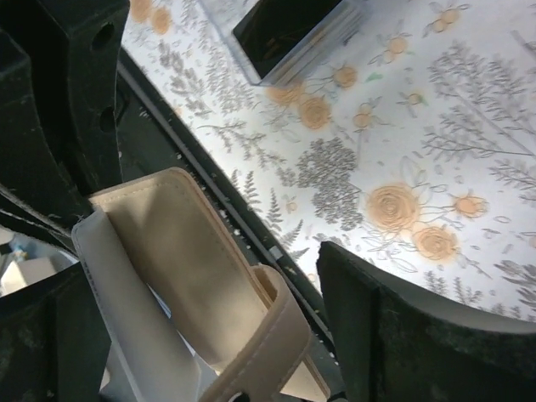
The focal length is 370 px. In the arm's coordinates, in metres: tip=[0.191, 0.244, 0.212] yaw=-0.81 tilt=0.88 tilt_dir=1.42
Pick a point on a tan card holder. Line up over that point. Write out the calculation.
Tan card holder: pixel (239, 320)
Where the gripper would land: (221, 247)
Error right in the image: about 0.025 m
Error up in the image: about -0.013 m
Image right, in the arm's axes = (cos(yaw), sin(yaw)) = (cos(-0.81), sin(-0.81)) = (0.689, -0.724)
Image up, in the arm's axes = (-sin(yaw), cos(yaw)) = (0.724, 0.689)
Move = error right * image right + error up * image up = 0.025 * (0.689, -0.724) + (-0.013) * (0.724, 0.689) = (0.008, -0.027) m
Goal = tip + move = (0.191, 0.244) + (0.008, -0.027) = (0.199, 0.217) m
Distance to move = sqrt(0.008^2 + (-0.027)^2) = 0.028 m
Lined up before moving (within 0.02 m)? 0.028 >= 0.02, so no
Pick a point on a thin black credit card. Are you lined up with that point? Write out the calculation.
Thin black credit card: pixel (284, 17)
Where the gripper would land: (221, 247)
Error right in the image: about -0.058 m (measured in the arm's xy plane; from this camera angle, the point appears right of the landing spot)
Error up in the image: about 0.127 m
Image right, in the arm's axes = (cos(yaw), sin(yaw)) = (cos(-0.81), sin(-0.81)) = (0.689, -0.724)
Image up, in the arm's axes = (-sin(yaw), cos(yaw)) = (0.724, 0.689)
Move = error right * image right + error up * image up = -0.058 * (0.689, -0.724) + 0.127 * (0.724, 0.689) = (0.052, 0.129) m
Goal = tip + move = (0.191, 0.244) + (0.052, 0.129) = (0.243, 0.373) m
Distance to move = sqrt(0.052^2 + 0.129^2) = 0.139 m
Lined up (within 0.02 m)? 0.139 >= 0.02, so no
